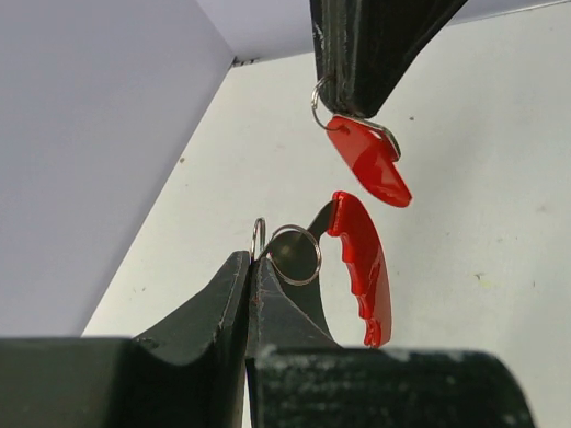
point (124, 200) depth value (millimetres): 778
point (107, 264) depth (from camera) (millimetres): 758
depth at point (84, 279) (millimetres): 722
